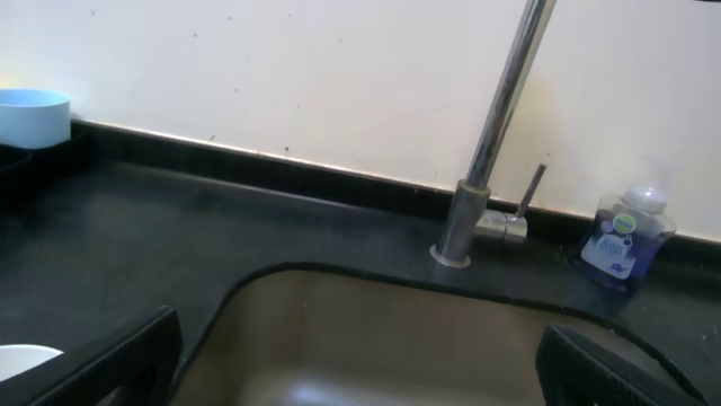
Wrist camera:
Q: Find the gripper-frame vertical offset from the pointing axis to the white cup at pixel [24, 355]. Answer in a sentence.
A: For the arm to point straight at the white cup at pixel [24, 355], its up/down shift in the gripper frame is 4.8 in down.
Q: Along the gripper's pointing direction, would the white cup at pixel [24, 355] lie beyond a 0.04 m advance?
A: Yes
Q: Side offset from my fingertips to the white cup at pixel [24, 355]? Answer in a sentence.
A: In the left-right direction, the white cup at pixel [24, 355] is displaced from the claw by 8.6 in to the left.
